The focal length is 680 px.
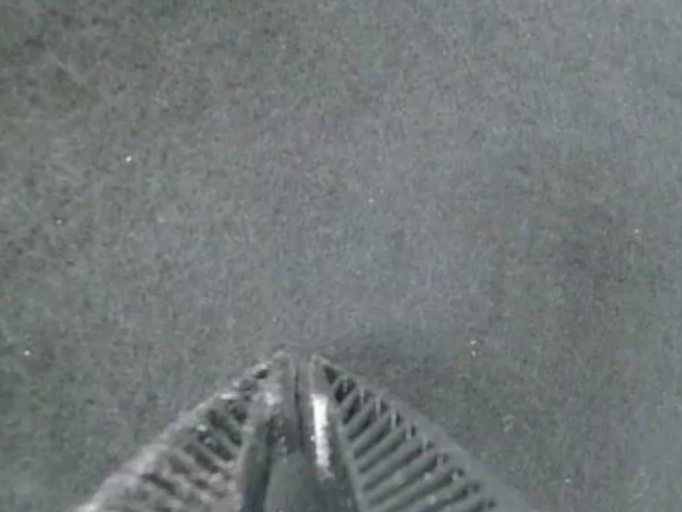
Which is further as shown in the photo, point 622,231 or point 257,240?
point 622,231

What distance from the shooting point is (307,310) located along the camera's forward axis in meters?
0.159

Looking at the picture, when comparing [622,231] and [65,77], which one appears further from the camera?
[622,231]

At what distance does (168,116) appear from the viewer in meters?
0.156

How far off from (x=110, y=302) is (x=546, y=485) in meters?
0.116

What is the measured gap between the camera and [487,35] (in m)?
0.193

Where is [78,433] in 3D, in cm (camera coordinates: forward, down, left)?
(13.7, 3.6, 5.3)

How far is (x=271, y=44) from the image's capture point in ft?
0.554

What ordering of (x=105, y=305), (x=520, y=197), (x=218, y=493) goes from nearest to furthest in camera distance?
(x=218, y=493) < (x=105, y=305) < (x=520, y=197)

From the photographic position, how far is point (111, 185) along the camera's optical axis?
0.149m

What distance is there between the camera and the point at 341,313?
162 mm

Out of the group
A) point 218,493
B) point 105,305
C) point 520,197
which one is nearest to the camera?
point 218,493

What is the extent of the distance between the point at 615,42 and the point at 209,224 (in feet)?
0.452

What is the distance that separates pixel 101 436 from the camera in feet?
0.454

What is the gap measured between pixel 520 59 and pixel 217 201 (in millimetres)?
98

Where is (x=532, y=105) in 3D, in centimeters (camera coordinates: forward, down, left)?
(19.4, -4.2, -5.4)

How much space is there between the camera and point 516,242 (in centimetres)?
18.3

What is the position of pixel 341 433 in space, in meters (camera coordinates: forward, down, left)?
(0.110, 0.029, 0.000)

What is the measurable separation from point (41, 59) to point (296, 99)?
0.186ft

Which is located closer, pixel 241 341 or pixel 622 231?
pixel 241 341

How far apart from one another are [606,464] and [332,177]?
105mm

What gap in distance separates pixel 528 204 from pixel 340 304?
0.062m

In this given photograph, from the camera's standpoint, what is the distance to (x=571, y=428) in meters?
0.178
